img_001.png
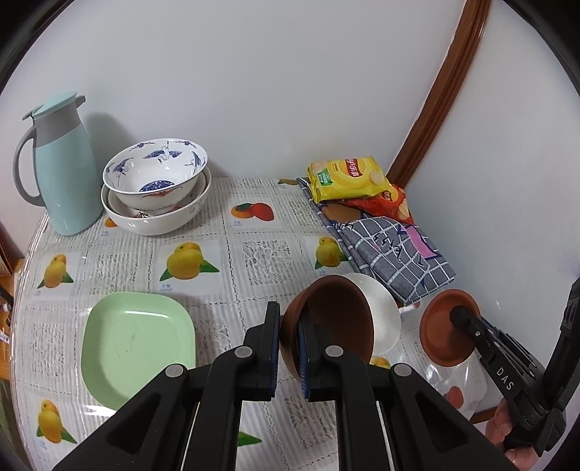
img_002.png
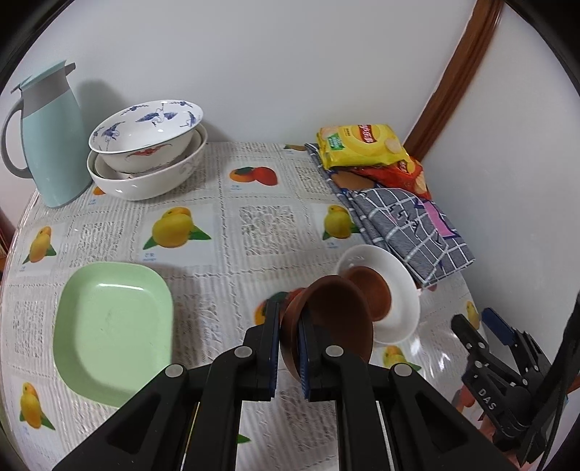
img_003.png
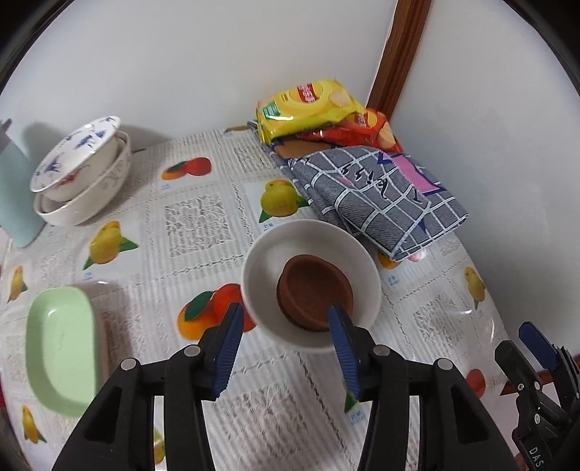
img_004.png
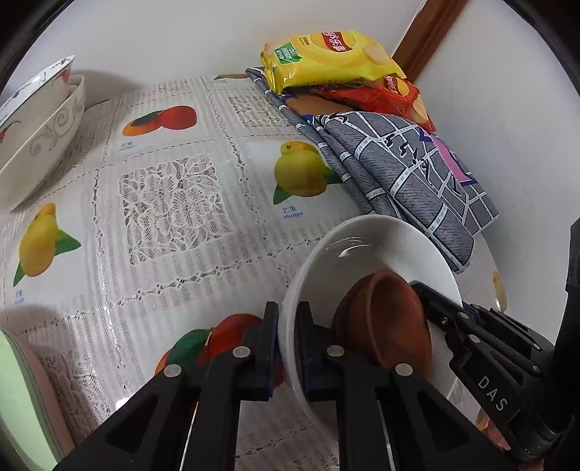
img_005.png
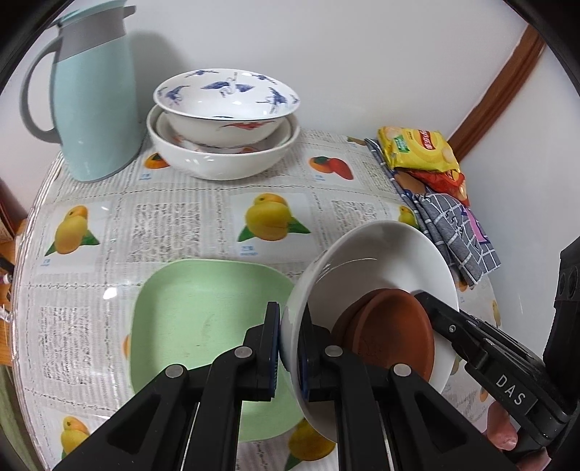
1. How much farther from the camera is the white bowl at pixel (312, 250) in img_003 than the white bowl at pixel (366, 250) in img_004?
98 mm
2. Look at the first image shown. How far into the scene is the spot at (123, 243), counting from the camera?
288 mm
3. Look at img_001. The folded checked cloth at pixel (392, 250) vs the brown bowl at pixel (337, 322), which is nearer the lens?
The brown bowl
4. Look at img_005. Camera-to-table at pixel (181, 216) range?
220 mm
